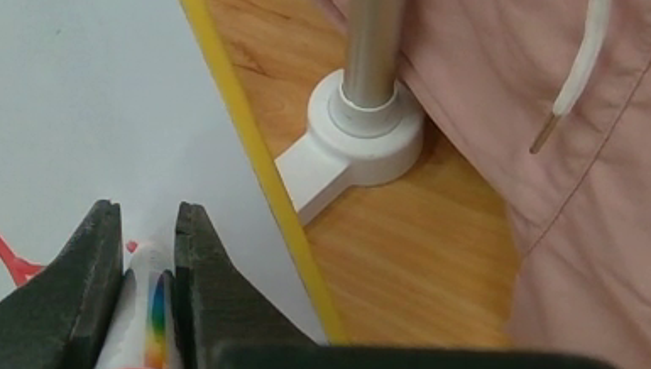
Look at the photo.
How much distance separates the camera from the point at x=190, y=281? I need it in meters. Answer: 0.101 meters
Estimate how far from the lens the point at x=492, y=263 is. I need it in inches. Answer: 14.0 inches
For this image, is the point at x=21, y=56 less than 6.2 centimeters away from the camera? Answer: No
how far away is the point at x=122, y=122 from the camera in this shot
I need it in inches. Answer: 6.5 inches
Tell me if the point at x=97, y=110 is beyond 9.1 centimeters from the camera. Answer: Yes
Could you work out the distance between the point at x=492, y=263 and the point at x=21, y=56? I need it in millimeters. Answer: 255 millimeters
